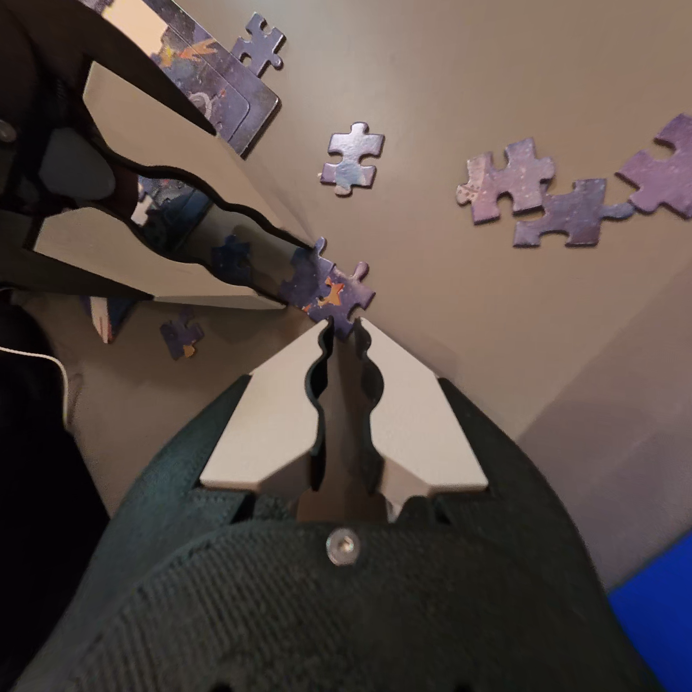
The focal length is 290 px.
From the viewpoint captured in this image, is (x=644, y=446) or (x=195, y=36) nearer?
(x=644, y=446)

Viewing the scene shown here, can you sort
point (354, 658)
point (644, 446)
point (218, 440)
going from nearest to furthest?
point (354, 658) < point (218, 440) < point (644, 446)

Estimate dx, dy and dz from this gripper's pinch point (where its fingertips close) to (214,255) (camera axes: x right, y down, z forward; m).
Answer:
(-0.087, -0.045, 0.039)

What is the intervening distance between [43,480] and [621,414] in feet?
1.212

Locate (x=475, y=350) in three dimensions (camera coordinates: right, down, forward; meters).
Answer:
(0.061, 0.002, 0.137)

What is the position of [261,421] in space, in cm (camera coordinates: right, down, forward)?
(-2.3, 2.0, 7.8)

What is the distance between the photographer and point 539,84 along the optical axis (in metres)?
0.128

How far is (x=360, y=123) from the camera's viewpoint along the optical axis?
0.513 feet

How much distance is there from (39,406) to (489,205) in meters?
0.357

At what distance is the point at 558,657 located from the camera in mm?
39

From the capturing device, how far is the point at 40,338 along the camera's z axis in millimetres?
259

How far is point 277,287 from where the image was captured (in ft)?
0.574

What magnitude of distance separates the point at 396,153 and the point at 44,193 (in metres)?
0.151

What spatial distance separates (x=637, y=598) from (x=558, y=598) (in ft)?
0.379

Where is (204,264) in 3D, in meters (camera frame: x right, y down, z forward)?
(-0.068, -0.040, 0.140)

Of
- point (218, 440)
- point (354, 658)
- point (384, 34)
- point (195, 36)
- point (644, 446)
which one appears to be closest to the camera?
point (354, 658)

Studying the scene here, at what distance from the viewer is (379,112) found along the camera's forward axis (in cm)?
15.4

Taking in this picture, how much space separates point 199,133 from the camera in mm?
118

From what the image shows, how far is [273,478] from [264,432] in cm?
1.3

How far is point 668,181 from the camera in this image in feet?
0.367

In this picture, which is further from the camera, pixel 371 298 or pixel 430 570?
pixel 371 298

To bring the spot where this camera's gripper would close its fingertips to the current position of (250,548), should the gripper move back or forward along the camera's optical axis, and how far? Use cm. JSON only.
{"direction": "back", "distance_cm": 10.3}

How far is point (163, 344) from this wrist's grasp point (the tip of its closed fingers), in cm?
14.2

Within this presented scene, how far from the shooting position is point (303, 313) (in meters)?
0.169

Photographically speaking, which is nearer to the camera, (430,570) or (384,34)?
(430,570)

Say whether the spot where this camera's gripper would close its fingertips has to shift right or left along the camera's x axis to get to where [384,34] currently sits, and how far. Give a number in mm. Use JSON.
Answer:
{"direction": "right", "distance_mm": 20}

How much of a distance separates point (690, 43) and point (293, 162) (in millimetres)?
174
